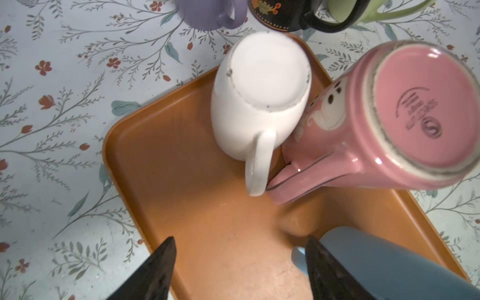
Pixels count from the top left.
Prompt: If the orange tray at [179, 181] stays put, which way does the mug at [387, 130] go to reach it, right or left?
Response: left

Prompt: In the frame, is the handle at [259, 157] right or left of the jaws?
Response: right

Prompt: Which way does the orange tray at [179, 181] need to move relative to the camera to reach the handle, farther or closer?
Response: closer

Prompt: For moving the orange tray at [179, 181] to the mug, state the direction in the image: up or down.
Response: up

